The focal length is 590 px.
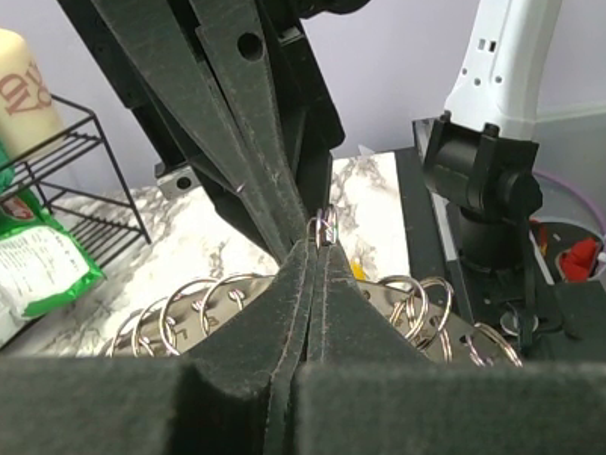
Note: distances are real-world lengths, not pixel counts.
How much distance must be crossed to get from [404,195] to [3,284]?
1.359 ft

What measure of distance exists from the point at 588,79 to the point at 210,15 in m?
0.691

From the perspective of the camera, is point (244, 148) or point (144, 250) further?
point (144, 250)

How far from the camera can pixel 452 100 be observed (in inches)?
18.47

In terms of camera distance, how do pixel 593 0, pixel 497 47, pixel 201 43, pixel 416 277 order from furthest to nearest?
pixel 593 0 → pixel 416 277 → pixel 497 47 → pixel 201 43

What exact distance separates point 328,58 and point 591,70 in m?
0.340

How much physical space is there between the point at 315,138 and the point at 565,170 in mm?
515

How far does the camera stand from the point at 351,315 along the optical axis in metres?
0.096

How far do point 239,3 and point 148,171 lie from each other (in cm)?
70.9

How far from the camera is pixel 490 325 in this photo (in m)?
0.485

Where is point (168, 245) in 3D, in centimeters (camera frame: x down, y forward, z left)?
(2.0, 69.8, 15.3)

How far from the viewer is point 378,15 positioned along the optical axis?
71.3cm

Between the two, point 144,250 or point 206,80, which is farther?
point 144,250

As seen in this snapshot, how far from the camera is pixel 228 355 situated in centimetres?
8.1

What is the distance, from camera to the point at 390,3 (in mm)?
703

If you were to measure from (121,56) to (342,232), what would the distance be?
467 millimetres

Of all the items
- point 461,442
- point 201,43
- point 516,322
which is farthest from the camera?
point 516,322

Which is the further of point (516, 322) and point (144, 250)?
point (144, 250)

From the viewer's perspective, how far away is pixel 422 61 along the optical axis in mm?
744

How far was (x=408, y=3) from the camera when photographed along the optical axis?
2.302 ft

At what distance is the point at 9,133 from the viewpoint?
58.5cm

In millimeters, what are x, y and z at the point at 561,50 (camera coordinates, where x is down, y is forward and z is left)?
(-223, 710, -327)

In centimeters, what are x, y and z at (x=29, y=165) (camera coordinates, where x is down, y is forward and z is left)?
(-6.2, 59.5, 26.7)
